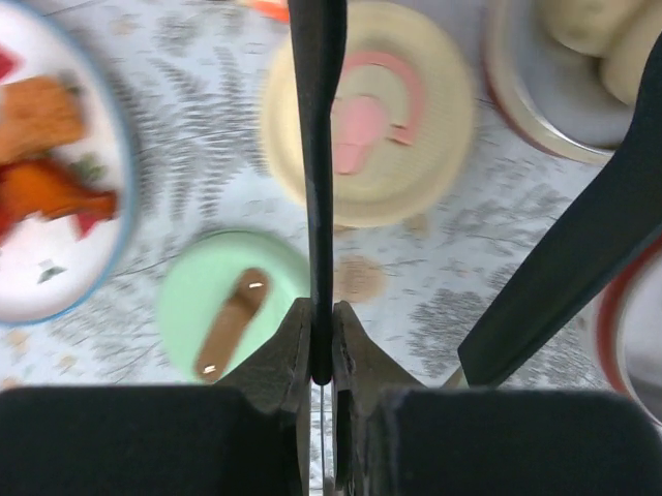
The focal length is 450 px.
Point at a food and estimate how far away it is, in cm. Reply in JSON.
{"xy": [39, 116], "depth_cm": 24.2}
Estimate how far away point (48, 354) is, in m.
0.325
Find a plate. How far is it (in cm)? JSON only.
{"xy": [33, 279], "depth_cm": 30.2}
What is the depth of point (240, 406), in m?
0.035
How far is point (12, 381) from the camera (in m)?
0.336
